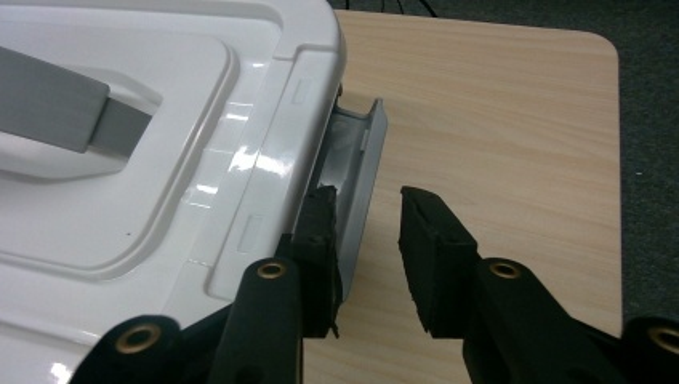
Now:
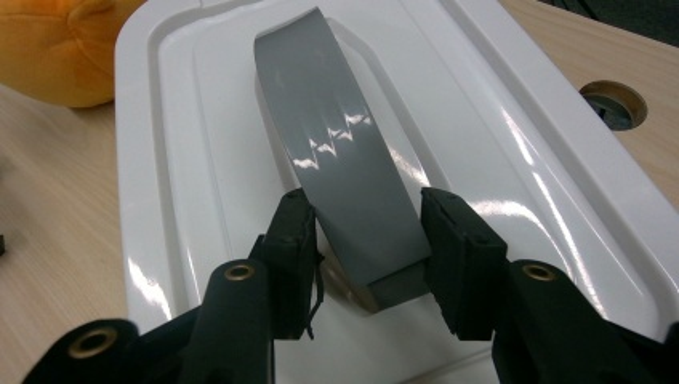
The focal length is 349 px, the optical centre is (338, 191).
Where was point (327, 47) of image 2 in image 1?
out of view
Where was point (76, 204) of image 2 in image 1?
out of view
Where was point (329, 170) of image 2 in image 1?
out of view
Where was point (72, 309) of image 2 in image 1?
out of view
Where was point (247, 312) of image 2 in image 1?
on the gripper
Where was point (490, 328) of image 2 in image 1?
on the gripper
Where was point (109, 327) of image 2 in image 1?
on the gripper
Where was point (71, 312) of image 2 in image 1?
out of view
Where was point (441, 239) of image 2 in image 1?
on the gripper
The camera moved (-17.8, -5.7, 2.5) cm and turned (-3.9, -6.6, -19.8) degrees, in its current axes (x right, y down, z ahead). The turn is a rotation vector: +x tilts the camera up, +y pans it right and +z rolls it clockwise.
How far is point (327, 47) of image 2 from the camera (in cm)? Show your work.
Match in image 1: out of view, so can't triangulate
Estimated depth ≈ 11.2 cm
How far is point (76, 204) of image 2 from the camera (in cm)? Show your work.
Match in image 1: out of view, so can't triangulate
Estimated depth ≈ 28.5 cm
